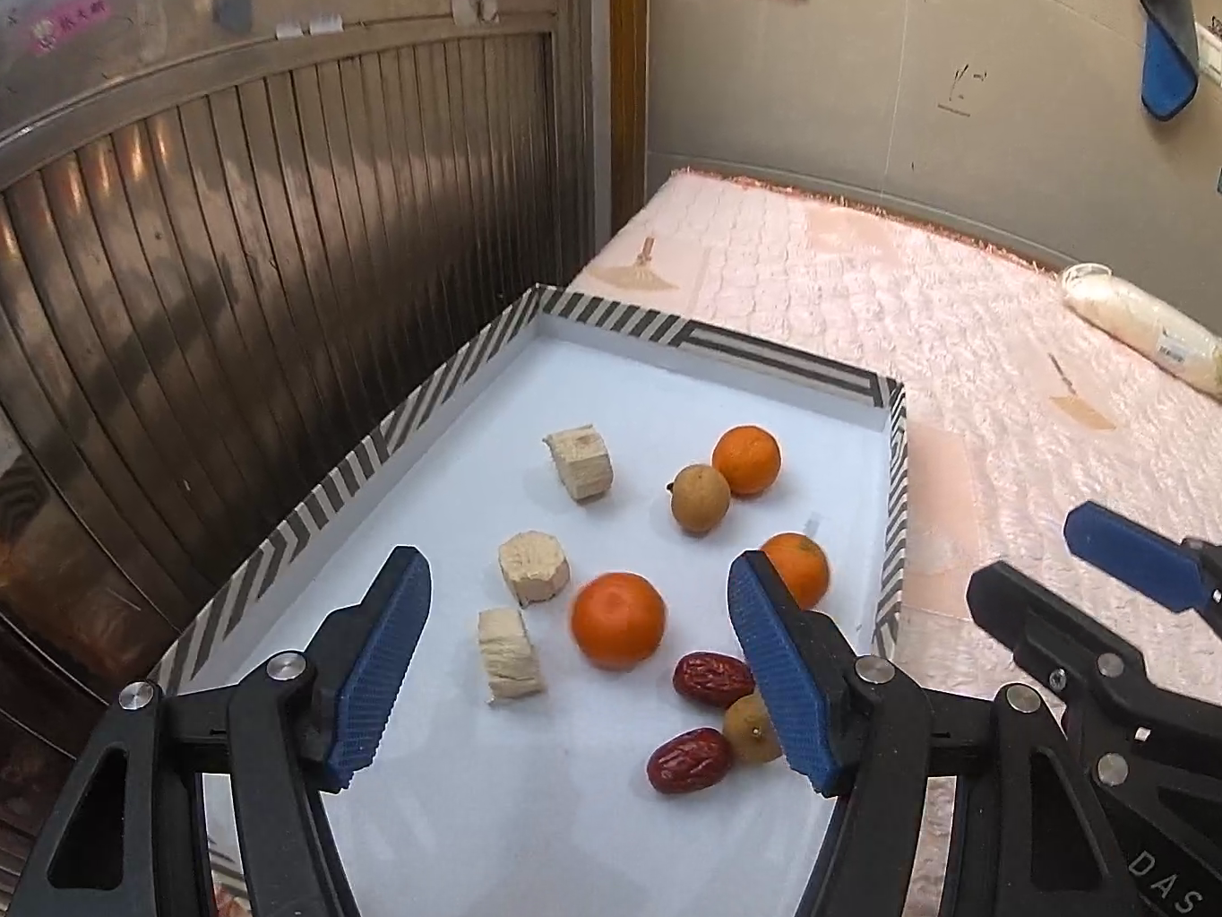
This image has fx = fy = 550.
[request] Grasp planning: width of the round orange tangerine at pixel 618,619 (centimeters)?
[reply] 3.4 cm
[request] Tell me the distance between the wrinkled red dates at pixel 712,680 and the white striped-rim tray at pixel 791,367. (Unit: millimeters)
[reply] 181 mm
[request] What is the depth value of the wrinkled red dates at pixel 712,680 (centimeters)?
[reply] 16.9 cm
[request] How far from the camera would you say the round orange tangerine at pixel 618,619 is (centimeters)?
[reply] 17.7 cm
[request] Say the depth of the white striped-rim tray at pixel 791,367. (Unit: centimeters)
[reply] 28.5 cm
